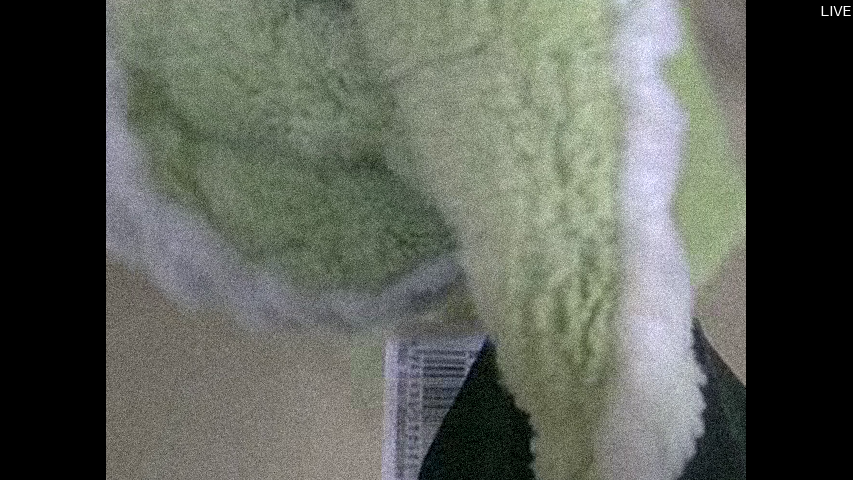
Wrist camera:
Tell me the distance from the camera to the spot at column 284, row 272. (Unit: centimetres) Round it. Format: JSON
{"result_cm": 9}

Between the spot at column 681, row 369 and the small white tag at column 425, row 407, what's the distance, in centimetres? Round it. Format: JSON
{"result_cm": 4}

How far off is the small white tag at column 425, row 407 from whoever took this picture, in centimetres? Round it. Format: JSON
{"result_cm": 9}

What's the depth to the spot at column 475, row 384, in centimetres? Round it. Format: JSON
{"result_cm": 7}

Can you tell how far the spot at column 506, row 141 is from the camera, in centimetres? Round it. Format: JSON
{"result_cm": 6}

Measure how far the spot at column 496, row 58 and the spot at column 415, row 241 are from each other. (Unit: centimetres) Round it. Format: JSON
{"result_cm": 3}

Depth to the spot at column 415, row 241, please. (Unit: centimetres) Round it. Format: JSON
{"result_cm": 9}

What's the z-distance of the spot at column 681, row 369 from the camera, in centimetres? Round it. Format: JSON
{"result_cm": 6}

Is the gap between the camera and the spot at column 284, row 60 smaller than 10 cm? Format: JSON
{"result": true}

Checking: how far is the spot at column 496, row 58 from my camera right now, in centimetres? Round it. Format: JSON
{"result_cm": 6}

